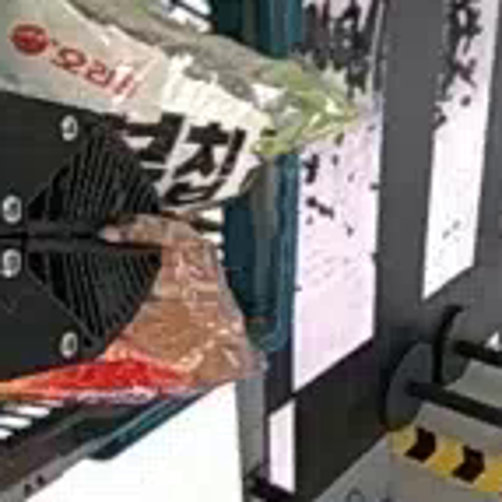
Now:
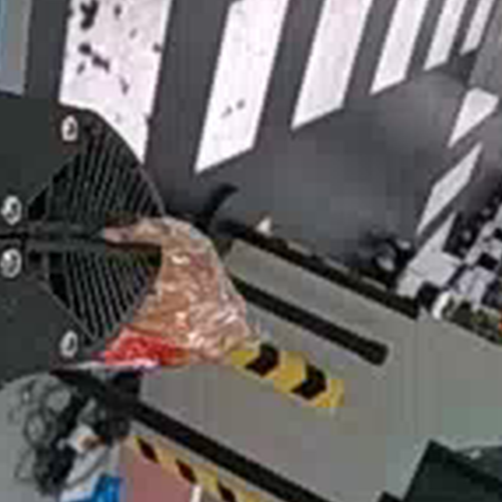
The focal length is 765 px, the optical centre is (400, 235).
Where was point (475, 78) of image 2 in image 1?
out of view
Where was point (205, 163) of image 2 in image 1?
[430, 289]
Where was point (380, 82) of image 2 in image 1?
out of view
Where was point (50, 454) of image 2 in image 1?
out of view
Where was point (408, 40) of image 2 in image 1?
out of view
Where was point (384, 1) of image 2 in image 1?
out of view
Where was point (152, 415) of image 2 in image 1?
out of view
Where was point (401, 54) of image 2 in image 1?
out of view
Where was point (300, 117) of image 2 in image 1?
out of view
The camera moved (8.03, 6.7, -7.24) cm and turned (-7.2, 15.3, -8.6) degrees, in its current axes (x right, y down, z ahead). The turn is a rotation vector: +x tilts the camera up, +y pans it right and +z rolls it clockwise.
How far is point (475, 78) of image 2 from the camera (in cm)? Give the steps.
Same point in image 1: out of view, so can't triangulate
Depth ~ 661.5 cm
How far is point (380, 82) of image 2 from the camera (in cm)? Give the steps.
Same point in image 1: out of view, so can't triangulate
Depth ~ 422.2 cm
